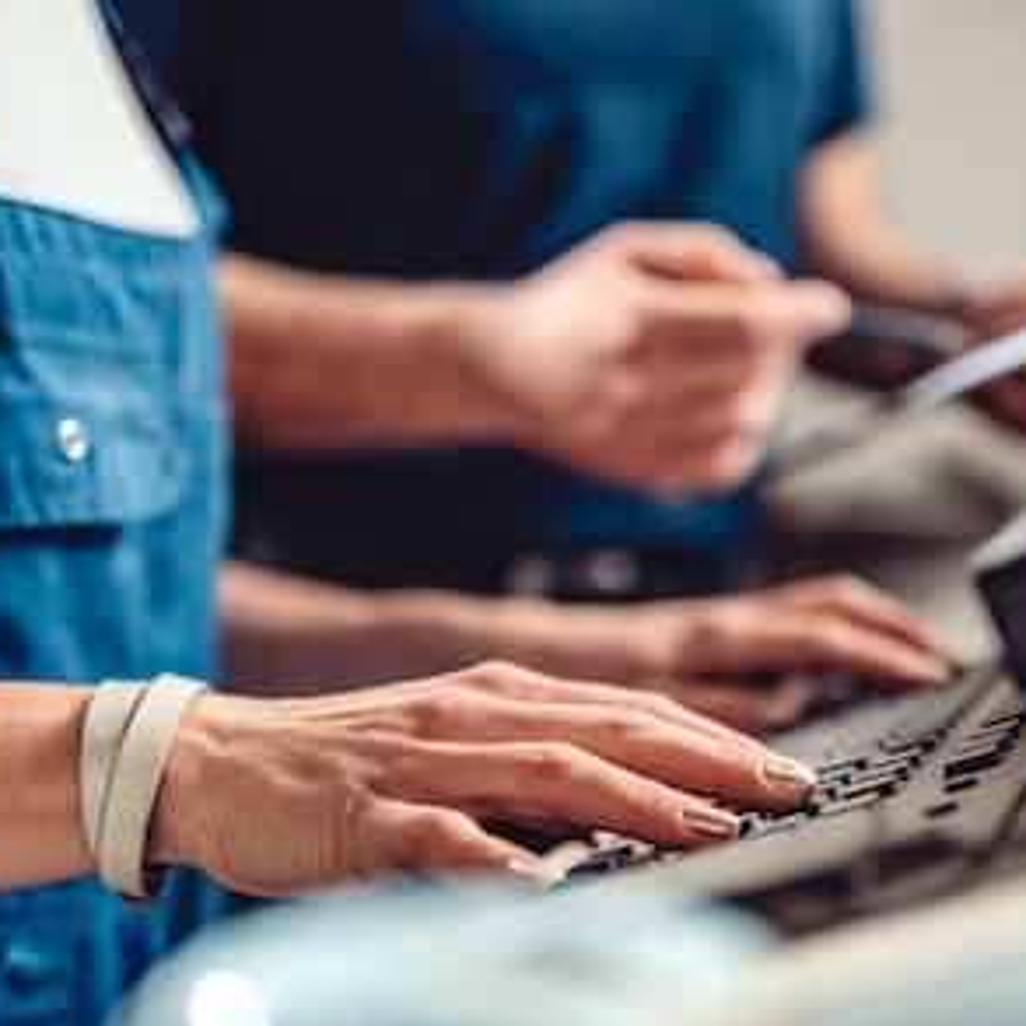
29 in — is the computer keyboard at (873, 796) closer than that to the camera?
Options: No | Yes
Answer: No
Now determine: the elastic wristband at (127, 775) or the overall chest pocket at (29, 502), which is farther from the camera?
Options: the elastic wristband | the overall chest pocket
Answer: the overall chest pocket
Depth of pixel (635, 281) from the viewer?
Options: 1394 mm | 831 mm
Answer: 1394 mm
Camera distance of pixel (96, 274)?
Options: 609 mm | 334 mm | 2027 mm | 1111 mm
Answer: 1111 mm
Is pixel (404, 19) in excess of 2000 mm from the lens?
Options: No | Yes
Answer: No
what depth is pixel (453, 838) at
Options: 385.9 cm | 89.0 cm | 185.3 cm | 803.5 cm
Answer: 89.0 cm
